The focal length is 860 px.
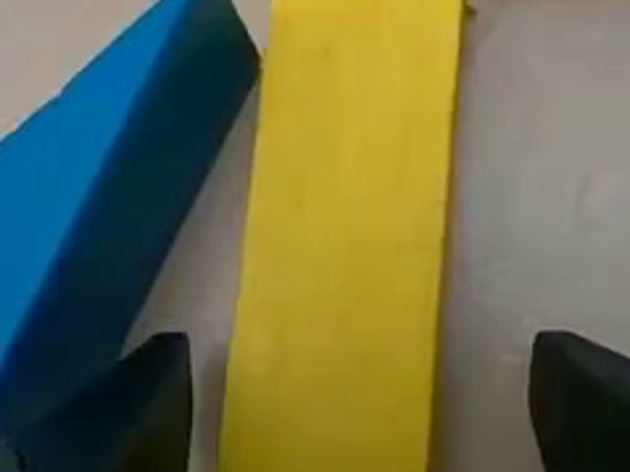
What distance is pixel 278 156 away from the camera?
0.353 feet

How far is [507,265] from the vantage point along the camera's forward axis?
0.376ft

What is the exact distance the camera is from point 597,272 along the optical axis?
0.370 feet

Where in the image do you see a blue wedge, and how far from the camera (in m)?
(38, 254), 0.093 m

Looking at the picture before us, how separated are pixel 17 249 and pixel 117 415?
25 mm

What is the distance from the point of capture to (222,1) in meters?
0.11

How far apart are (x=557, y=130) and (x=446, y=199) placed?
0.076ft

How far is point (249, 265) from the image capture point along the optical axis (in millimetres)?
106

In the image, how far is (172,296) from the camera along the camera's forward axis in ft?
0.39

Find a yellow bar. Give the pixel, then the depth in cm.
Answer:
[343,241], 10.4 cm

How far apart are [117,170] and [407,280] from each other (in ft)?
0.12

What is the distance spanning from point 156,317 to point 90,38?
0.04 m

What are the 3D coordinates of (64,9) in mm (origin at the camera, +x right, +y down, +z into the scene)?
(-39, -35, 130)

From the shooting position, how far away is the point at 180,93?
0.11 m

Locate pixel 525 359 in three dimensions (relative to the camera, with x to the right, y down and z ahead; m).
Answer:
(0.027, 0.016, 0.112)

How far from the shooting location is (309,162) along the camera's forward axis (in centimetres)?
10.7
